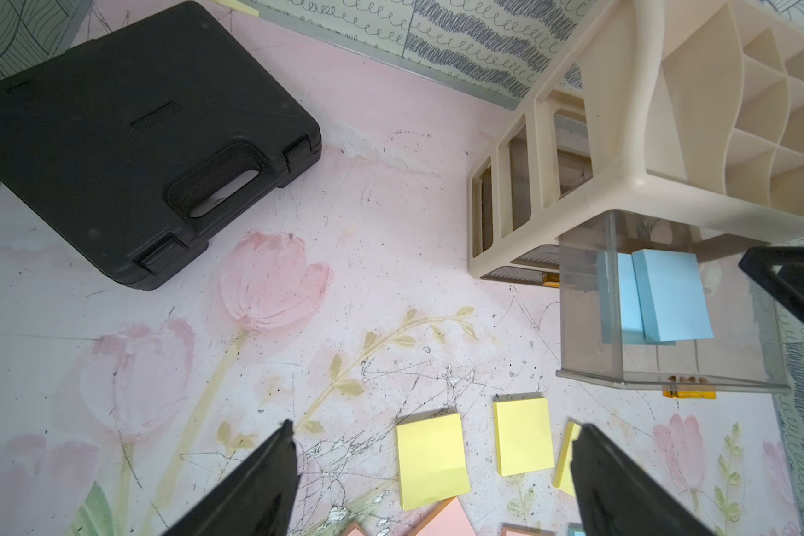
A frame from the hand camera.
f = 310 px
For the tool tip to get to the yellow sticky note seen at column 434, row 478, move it 0 cm to the left, 26 cm down and 14 cm forward.
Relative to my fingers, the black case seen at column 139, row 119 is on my left.
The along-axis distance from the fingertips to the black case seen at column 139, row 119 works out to 25 cm.
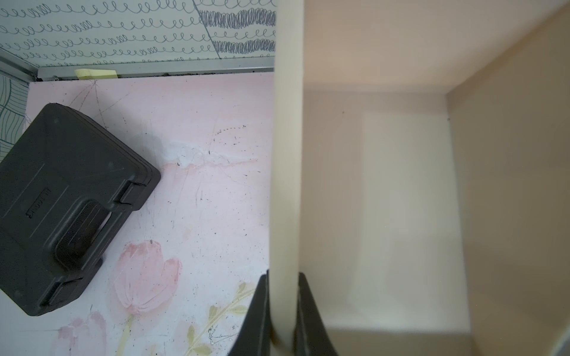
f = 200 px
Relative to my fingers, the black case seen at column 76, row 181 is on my left.
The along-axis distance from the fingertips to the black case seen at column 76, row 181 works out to 19 cm.
